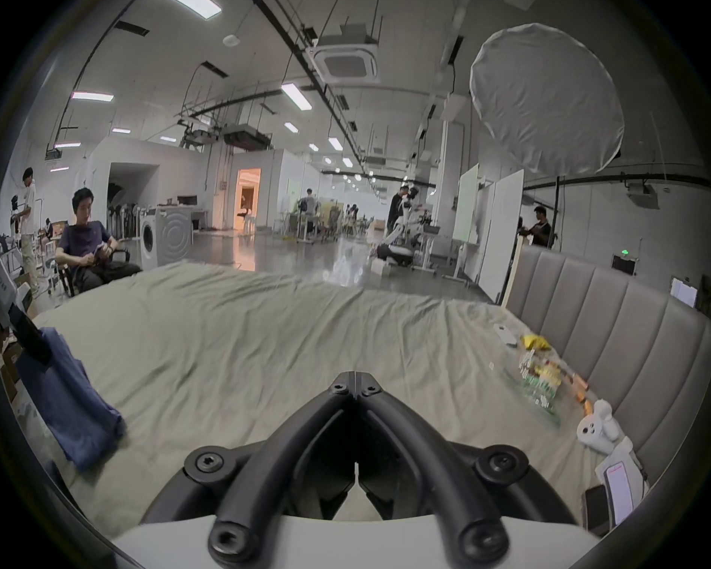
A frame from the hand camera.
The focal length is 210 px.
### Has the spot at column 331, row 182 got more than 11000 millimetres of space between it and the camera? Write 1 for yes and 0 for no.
0

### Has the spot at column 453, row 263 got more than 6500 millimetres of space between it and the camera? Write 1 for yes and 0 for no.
0

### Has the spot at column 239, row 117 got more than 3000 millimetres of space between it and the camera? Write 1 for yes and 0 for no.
1

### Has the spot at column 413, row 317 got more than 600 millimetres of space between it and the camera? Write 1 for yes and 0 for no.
1

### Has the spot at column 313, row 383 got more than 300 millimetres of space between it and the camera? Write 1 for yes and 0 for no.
1

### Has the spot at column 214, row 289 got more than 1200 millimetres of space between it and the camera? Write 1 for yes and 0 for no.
0

